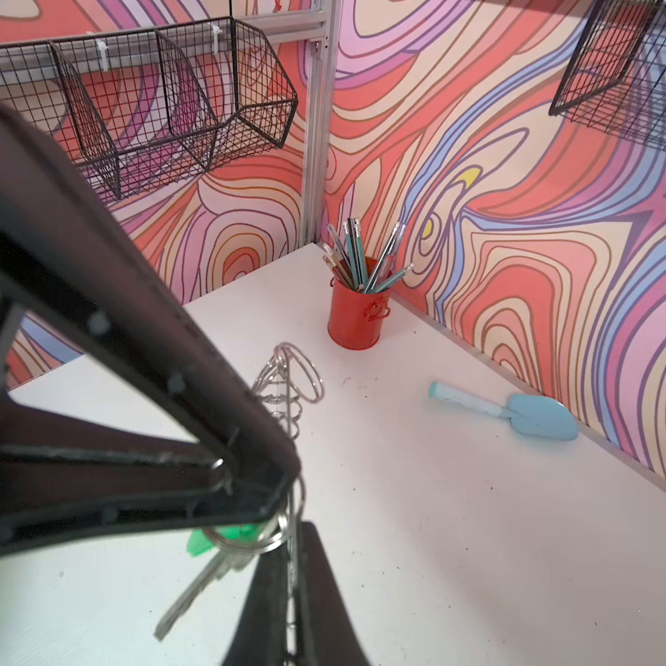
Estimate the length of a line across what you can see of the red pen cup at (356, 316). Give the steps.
True size ≈ 8.5 cm
Endpoints: (330, 309), (382, 323)
Size in pixels = √((382 − 330)² + (323 − 309)²) = 54 px
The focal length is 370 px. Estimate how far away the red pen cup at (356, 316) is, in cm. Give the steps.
Distance from the camera = focal length × true size ÷ size in pixels = 370 × 8.5 ÷ 54 = 58.2 cm
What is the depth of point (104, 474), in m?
0.070
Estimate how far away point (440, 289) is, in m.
0.677
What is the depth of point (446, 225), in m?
0.622
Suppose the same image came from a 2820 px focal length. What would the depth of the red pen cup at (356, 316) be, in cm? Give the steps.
Distance from the camera = focal length × true size ÷ size in pixels = 2820 × 8.5 ÷ 54 = 443.9 cm
